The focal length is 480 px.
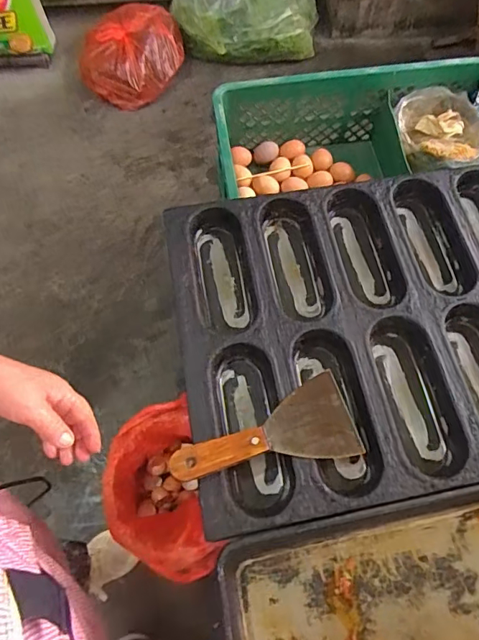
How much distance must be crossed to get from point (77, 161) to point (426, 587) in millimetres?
1541

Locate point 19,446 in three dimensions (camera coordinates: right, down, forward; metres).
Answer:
(-0.563, 0.320, 1.279)

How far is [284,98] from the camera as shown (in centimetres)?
83.2

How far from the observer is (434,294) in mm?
586

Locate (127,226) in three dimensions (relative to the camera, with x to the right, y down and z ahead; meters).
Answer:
(-0.353, -0.296, 1.506)

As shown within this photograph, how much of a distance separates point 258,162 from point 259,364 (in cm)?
50.2

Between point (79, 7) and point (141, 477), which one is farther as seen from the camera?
point (79, 7)

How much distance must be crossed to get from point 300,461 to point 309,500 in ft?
0.127

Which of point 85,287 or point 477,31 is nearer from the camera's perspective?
point 85,287

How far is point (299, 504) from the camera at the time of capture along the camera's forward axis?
49.6 centimetres

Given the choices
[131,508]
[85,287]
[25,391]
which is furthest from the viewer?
[85,287]

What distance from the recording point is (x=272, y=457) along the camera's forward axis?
0.542m

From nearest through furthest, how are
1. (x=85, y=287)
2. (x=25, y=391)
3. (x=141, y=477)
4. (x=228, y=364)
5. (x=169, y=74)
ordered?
(x=25, y=391) → (x=228, y=364) → (x=141, y=477) → (x=85, y=287) → (x=169, y=74)

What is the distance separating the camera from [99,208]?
1.545m

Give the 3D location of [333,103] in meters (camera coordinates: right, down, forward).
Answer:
(0.177, -0.406, 0.863)

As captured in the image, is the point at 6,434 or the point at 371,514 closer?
the point at 371,514

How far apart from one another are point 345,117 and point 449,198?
14.10 inches

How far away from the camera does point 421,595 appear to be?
1.633ft

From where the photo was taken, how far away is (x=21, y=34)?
1.488 meters

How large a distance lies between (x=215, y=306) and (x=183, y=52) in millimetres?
1392

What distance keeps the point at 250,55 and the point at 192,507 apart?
1.580 metres

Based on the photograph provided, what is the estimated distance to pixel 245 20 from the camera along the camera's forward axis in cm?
156.3

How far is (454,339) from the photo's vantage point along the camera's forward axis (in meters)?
0.608
